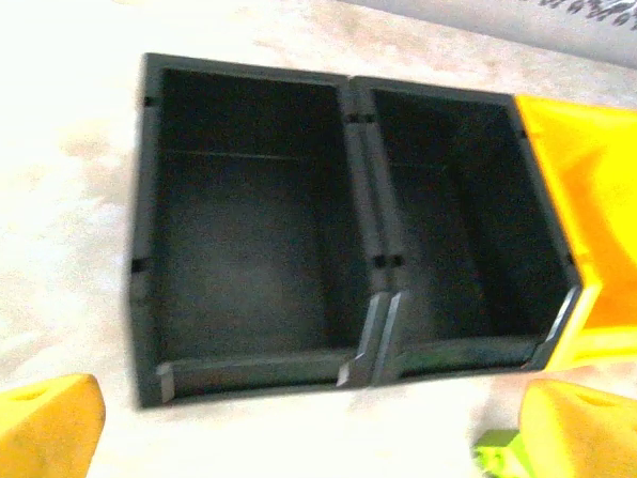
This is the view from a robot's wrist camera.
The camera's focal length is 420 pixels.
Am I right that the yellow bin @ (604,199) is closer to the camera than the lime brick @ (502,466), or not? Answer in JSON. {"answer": false}
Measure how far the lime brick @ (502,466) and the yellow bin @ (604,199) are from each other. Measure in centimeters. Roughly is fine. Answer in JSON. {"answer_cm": 23}
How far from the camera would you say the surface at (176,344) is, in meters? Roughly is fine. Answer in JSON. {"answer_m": 0.24}
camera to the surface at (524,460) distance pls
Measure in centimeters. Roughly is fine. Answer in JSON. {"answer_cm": 24}
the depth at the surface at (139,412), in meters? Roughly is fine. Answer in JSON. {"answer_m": 0.22}
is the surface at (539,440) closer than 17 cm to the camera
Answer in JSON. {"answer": true}
